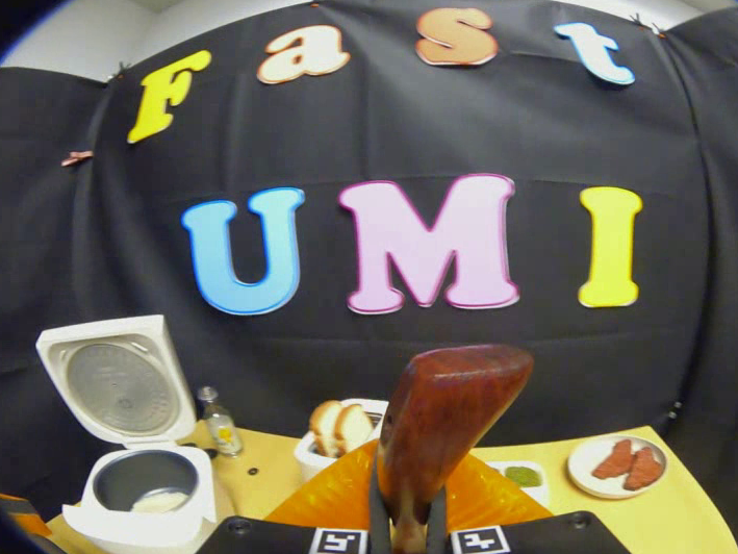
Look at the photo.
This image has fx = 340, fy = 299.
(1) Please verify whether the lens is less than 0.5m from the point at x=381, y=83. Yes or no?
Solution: No
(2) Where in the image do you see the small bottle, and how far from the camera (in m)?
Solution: x=219, y=422, 0.583m
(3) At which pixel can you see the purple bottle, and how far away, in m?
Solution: I don't see the purple bottle anywhere in the frame.
